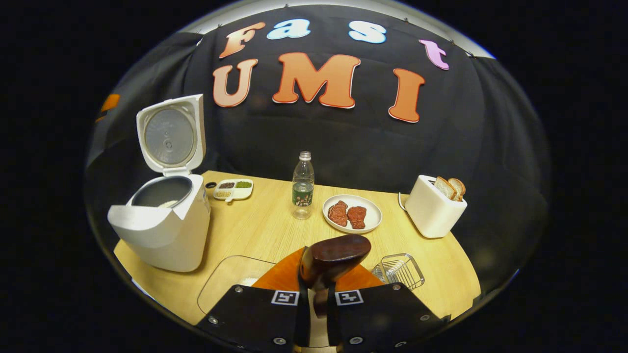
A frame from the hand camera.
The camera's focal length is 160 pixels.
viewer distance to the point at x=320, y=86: 563mm
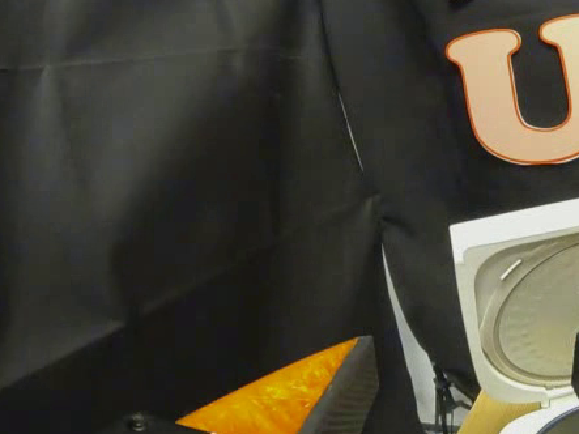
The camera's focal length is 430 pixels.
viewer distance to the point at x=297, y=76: 877mm
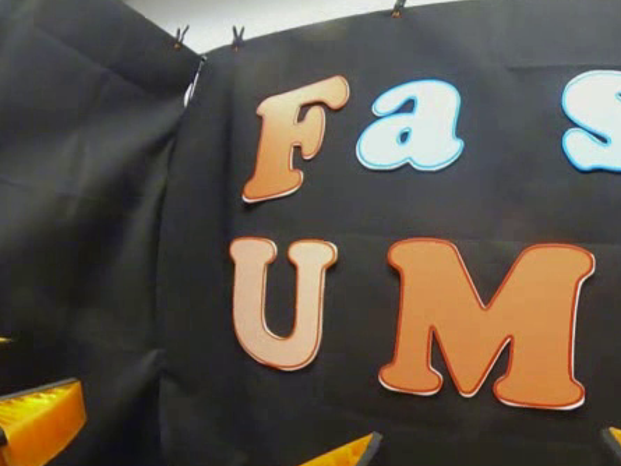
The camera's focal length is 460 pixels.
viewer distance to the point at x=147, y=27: 1179mm
